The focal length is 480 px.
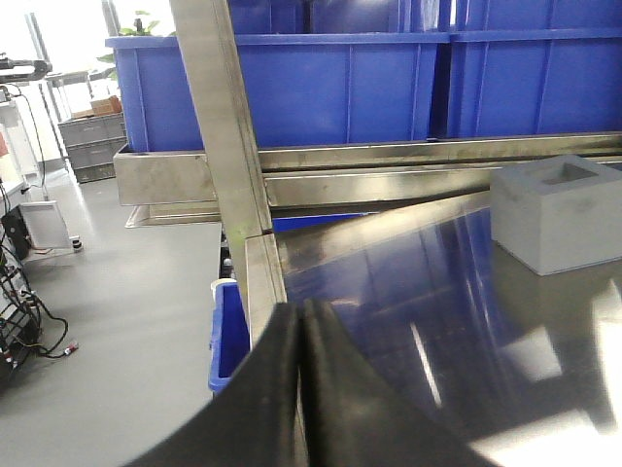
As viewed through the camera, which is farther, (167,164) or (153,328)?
(153,328)

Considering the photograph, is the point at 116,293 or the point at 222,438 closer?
the point at 222,438

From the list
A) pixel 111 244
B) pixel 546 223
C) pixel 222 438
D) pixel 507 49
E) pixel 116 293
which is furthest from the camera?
pixel 111 244

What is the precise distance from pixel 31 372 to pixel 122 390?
0.431m

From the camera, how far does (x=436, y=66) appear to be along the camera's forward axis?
75.0cm

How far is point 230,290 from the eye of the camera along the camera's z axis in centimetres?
112.2

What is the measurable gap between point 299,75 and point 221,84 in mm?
142

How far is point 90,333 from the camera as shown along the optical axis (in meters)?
1.976

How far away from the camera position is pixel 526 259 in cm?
46.1

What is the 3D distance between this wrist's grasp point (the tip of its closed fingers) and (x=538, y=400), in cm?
25.3

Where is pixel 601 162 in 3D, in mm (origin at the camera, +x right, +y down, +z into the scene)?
(423, -72, 686)

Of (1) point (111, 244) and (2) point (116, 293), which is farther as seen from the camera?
(1) point (111, 244)

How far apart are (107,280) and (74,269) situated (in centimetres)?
29.8

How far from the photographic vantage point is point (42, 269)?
263.3 cm

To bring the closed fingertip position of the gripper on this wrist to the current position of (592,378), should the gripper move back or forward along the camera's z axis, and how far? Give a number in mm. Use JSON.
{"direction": "forward", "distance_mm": 194}

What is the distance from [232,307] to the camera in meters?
1.116

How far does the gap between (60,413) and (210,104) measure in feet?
4.635

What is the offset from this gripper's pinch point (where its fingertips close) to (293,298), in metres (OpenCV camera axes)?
(-0.009, 0.054, 0.357)

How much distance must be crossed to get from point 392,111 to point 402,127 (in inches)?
1.24

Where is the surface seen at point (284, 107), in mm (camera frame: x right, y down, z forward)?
(-25, -153, 693)

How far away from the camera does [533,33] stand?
26.91 inches

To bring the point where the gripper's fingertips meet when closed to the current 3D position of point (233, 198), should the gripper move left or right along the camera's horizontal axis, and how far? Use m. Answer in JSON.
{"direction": "left", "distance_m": 0.089}

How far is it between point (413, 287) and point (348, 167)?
10.48 inches

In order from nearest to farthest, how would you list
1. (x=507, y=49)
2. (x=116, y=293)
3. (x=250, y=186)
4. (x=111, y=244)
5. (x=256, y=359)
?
(x=256, y=359), (x=250, y=186), (x=507, y=49), (x=116, y=293), (x=111, y=244)

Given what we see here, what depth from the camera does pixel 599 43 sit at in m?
0.708

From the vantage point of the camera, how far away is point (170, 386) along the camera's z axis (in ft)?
5.295

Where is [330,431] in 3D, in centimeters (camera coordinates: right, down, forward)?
(0.4, 3.1, 6.8)
